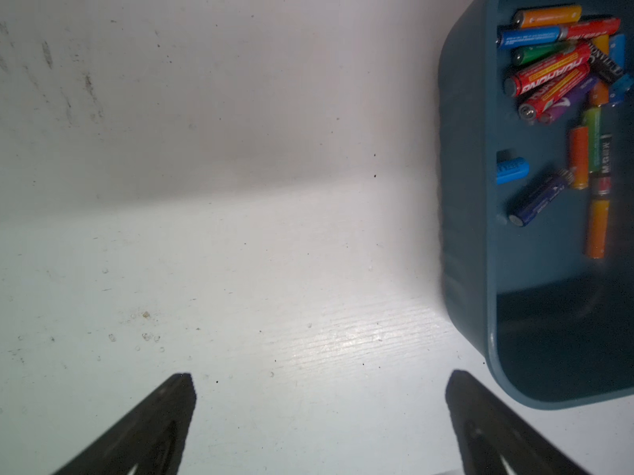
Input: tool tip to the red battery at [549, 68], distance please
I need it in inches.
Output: 8.9 inches
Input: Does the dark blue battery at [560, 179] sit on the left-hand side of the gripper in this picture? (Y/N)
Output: N
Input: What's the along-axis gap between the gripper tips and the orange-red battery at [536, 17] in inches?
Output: 6.1 inches
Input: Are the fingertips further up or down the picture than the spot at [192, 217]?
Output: Down
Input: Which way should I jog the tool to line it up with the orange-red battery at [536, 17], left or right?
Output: Right
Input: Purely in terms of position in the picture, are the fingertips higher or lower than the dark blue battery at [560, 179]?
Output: Lower
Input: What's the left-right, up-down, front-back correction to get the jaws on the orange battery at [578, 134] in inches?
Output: 7.3 inches right / 2.4 inches up / 5.5 inches forward
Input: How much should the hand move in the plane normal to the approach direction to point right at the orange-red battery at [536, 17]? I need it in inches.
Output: 5.5 inches right / 5.1 inches up
